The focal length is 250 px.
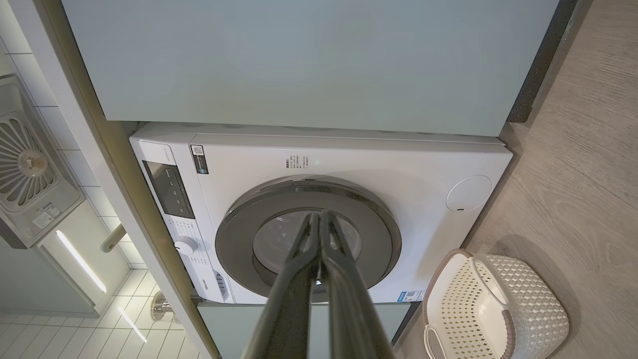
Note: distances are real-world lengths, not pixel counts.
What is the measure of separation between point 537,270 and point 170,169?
2.648 feet

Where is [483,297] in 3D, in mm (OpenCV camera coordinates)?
(435, 309, 627)

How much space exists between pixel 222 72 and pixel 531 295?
2.225ft

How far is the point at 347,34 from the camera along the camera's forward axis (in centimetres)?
38.8

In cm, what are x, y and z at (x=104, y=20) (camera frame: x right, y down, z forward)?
(-33.7, -25.4, 36.0)

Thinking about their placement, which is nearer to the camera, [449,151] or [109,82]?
[109,82]

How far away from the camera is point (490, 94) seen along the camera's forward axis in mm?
457

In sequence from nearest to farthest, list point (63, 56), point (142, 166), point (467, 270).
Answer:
1. point (63, 56)
2. point (142, 166)
3. point (467, 270)

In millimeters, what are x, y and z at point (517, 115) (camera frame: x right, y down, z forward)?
(424, -139, 505)

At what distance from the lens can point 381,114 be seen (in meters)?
0.467

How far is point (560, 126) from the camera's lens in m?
0.453

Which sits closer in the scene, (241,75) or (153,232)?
(241,75)

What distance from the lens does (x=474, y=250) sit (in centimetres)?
66.8

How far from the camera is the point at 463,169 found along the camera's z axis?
1.788 feet

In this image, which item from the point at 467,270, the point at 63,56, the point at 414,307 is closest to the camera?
the point at 63,56

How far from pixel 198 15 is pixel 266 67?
0.409 feet

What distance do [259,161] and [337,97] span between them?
20.1 cm

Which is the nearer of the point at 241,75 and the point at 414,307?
the point at 241,75

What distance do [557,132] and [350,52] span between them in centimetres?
44.0

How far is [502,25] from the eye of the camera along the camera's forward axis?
392mm

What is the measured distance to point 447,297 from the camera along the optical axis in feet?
2.128

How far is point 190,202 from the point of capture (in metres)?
0.556

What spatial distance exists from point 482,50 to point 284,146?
1.299ft
